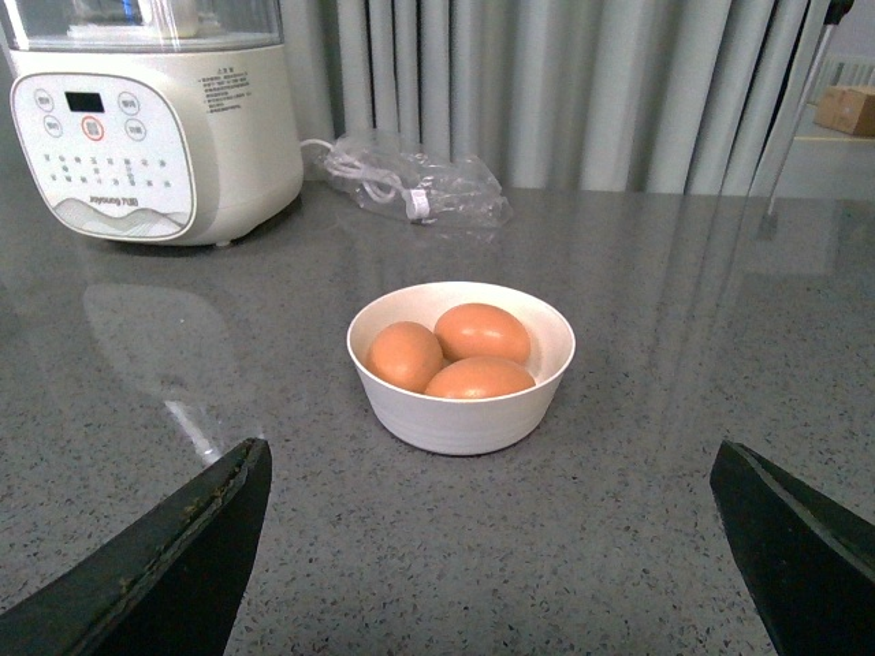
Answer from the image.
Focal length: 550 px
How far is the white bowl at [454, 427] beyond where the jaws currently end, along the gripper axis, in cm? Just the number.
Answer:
12.0
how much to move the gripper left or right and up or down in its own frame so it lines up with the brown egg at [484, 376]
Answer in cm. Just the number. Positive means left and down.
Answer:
(-1.3, 7.6)
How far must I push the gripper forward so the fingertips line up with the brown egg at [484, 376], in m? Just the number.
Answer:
0.138
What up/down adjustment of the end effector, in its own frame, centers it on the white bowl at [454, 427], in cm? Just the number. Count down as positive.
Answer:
9.2
